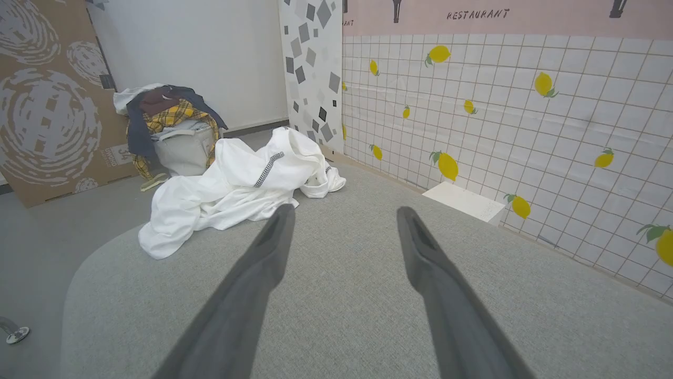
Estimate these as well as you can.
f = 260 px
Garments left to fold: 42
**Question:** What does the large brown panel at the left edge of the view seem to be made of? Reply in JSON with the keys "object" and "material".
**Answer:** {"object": "large brown panel", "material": "cardboard"}

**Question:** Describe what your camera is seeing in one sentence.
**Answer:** A crumpled white cloth lies on a grey table in front of my two gripper fingers, with a pile of clothes behind it, a big brown box on the left and a lemon-patterned tiled wall on the right.

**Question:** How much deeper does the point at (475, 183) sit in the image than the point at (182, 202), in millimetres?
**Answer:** 521 mm.

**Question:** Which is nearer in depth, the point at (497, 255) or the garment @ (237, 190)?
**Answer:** The point at (497, 255).

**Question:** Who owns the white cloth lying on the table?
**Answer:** Can't tell from the photo.

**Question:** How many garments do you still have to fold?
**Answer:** I still have 42 garments to fold.

